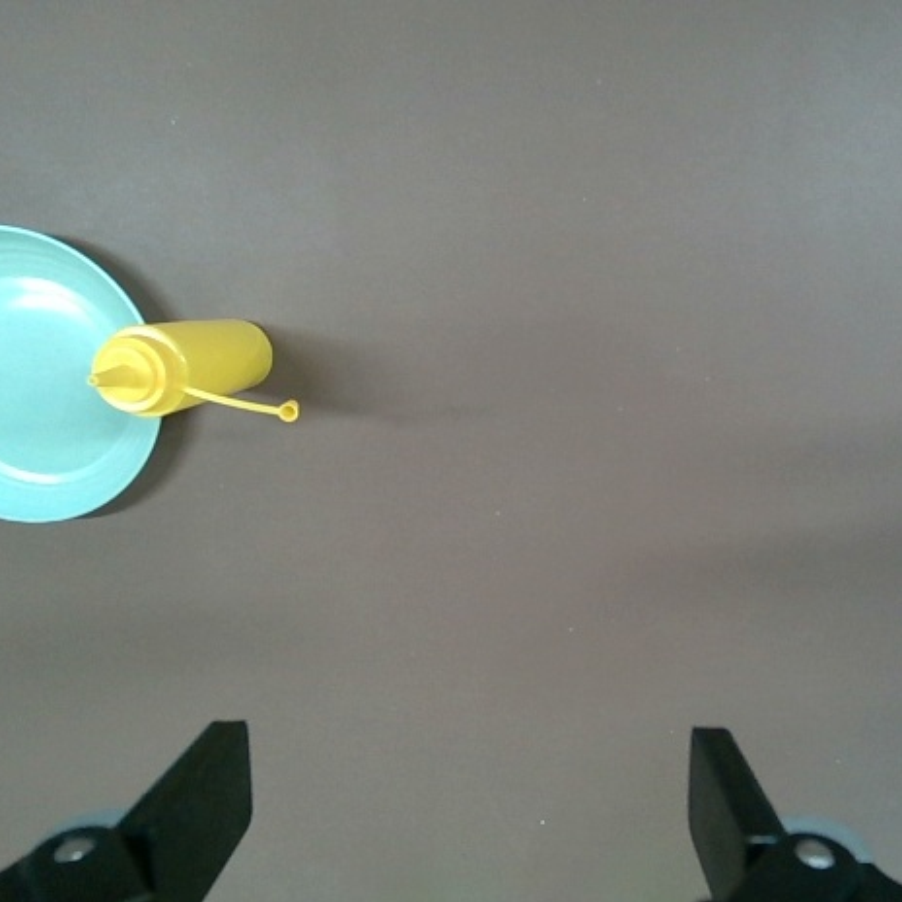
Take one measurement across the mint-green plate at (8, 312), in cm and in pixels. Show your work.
True span ≈ 19.6 cm
Edges: (29, 232), (29, 521)
Span in pixels = 521 - 232 = 289 px
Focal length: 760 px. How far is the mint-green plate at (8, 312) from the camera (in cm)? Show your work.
Distance = focal length * true span / span in pixels = 760 * 19.6 / 289 = 51.5 cm
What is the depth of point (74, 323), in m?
0.51
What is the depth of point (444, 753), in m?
0.59
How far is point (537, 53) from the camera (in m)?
0.48
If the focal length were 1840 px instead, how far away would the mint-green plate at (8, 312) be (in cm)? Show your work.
Distance = focal length * true span / span in pixels = 1840 * 19.6 / 289 = 124.8 cm
